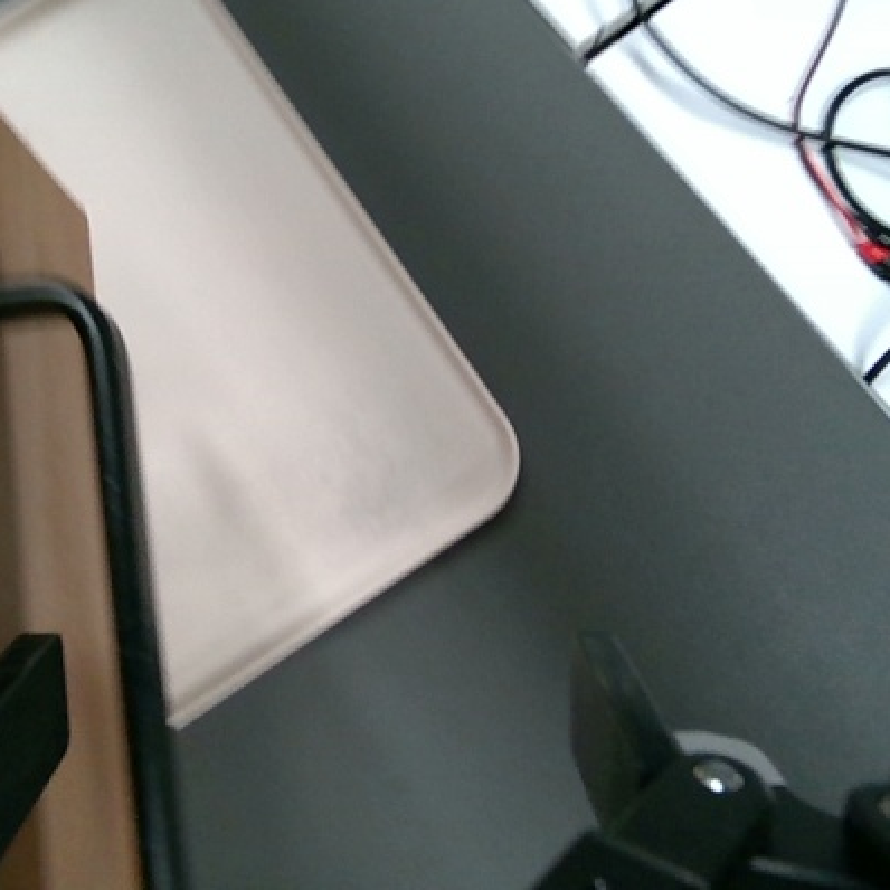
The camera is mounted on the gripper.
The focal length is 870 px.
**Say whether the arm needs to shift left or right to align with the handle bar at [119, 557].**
left

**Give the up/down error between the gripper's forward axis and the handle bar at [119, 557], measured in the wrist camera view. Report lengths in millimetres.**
9 mm up

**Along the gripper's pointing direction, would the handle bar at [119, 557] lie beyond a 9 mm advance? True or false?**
true

